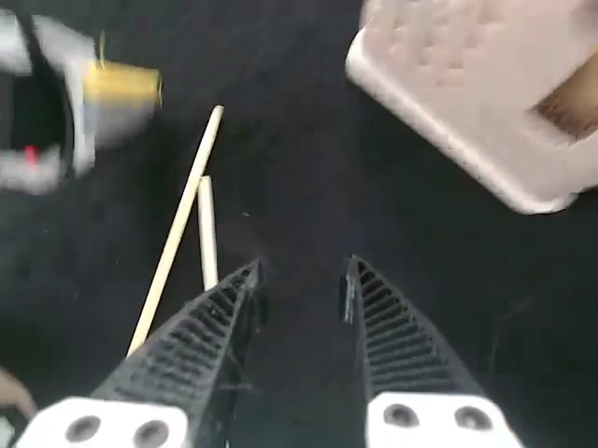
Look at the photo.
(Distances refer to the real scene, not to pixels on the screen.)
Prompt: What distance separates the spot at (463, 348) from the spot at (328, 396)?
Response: 2.8in

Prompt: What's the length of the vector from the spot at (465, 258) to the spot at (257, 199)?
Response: 4.4in

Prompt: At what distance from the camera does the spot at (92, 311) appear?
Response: 8.4in

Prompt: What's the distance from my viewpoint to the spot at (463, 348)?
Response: 8.3in

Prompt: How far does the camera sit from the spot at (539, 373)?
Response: 8.2in

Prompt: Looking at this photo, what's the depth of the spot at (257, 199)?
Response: 8.9in

